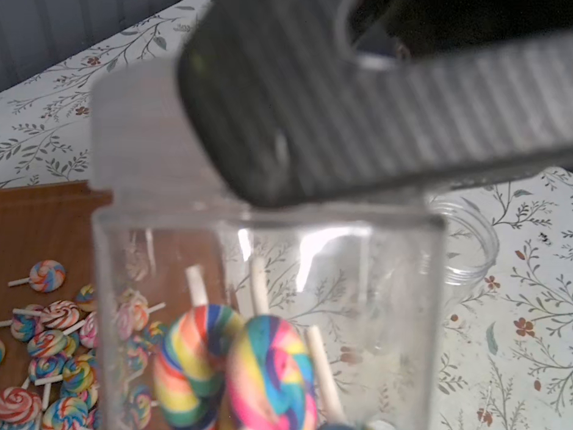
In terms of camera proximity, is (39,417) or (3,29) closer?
(39,417)

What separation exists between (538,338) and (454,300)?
7.6 cm

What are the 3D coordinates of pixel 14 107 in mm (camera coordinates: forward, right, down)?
(433, -290, -106)

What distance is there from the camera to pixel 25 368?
26.4 centimetres

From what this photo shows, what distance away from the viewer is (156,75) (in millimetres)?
49

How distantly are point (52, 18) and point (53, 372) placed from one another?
1.300ft

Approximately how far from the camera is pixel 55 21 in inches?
19.07

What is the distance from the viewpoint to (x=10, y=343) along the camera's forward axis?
27.4cm

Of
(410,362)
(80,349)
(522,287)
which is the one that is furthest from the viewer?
(522,287)

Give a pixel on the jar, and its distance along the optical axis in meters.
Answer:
(270, 258), 0.045 meters

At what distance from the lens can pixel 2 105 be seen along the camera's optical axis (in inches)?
16.99

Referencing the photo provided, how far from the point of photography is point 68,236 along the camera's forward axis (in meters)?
0.339

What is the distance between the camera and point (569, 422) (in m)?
0.321

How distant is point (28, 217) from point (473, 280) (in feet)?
1.332

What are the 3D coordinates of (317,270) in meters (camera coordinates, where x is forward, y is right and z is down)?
(0.047, 0.003, 0.006)

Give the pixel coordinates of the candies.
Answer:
(270, 397)

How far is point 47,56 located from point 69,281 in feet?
1.011

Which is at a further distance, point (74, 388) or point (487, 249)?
point (487, 249)

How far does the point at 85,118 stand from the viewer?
442mm
